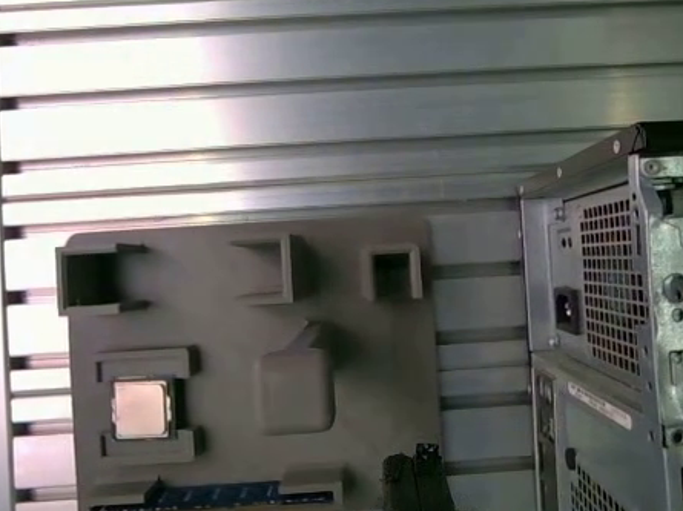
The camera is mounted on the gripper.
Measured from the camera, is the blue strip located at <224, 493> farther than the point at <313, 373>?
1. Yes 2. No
1.
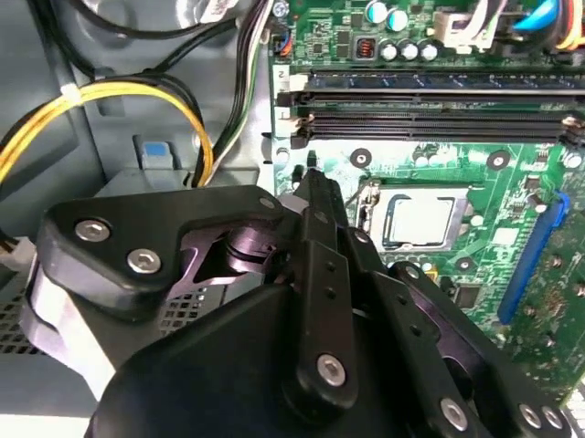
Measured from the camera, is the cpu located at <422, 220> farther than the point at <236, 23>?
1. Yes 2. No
1.
